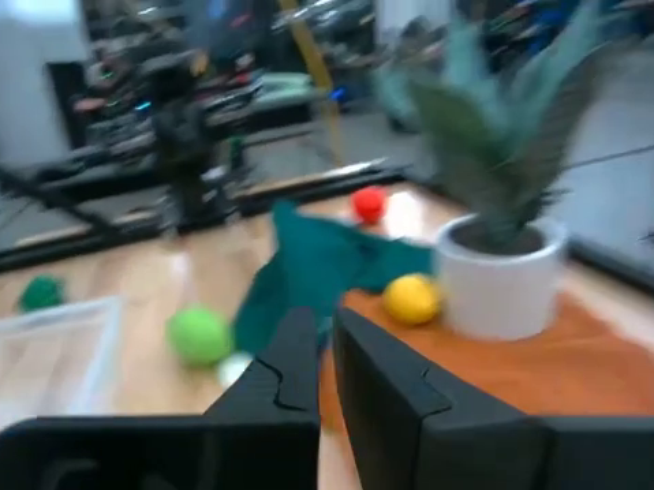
Suppose the yellow toy lemon stays put and the green fruit seen at (200, 335) is blown toward it. Would the green fruit seen at (200, 335) drift to the right in the photo?
Yes
To push the yellow toy lemon toward the gripper, which side of it should your hand go on, left or right, as seen from the camera?
Right
If an object at the centre and the orange cloth seen at (575, 370) were listed from left to right, would the orange cloth seen at (575, 370) be listed before or after the centre object?
After
Is the green fruit seen at (200, 335) most distant from the right or left edge of the photo?
Right
